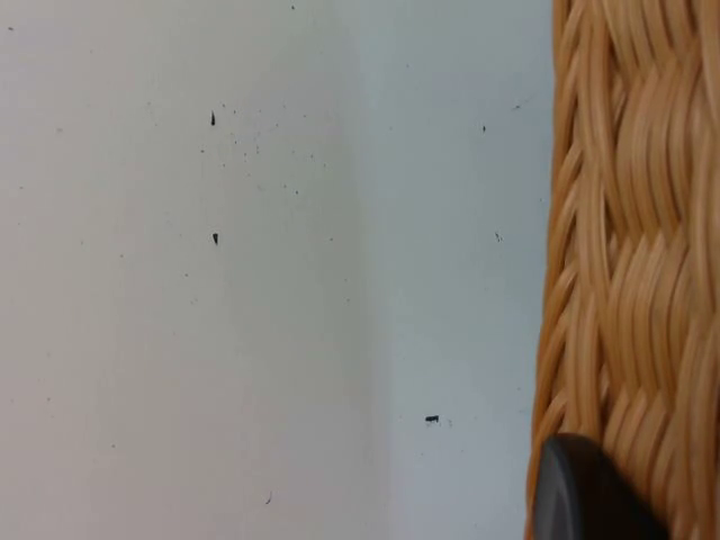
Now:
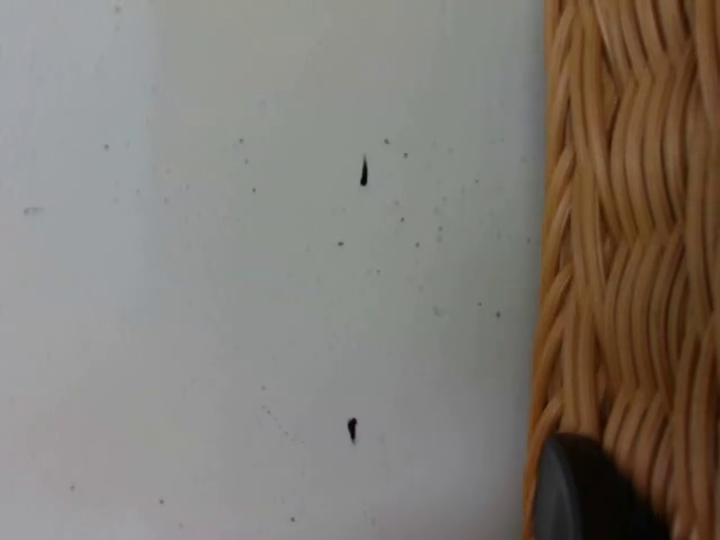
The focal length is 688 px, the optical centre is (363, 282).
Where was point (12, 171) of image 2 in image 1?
[52, 115]
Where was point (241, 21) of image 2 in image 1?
[146, 56]
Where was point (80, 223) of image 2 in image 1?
[79, 136]
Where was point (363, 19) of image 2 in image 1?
[205, 53]
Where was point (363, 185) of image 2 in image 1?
[210, 124]
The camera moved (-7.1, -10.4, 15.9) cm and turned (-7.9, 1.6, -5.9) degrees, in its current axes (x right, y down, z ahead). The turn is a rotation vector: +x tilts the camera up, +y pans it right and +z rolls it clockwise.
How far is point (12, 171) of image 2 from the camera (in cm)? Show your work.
Same point in image 1: (52, 115)
Lens distortion: small
Corrected for the turn = (52, 115) rotated by (7.9, -1.6, 5.9) degrees = (38, -27)
Shift in y = -27 - 171 = -198 px
Pixels from centre = -27 - 282 = -309 px
Depth = (focal length * move down - pixels from centre * move ahead) / shift = (688 * (-10.4) - (-309) * 15.9) / (-198) = (-7155.2 - (-4913.1)) / (-198) = -2242.1 / (-198) = 11.3 cm
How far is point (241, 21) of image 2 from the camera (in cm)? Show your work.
Same point in image 1: (146, 56)
Lens distortion: small
Corrected for the turn = (146, 56) rotated by (7.9, -1.6, 5.9) degrees = (142, -82)
Shift in y = -82 - 21 = -103 px
Pixels from centre = -82 - 282 = -364 px
Depth = (focal length * move down - pixels from centre * move ahead) / shift = (688 * (-10.4) - (-364) * 15.9) / (-103) = (-7155.2 - (-5787.6)) / (-103) = -1367.6 / (-103) = 13.3 cm
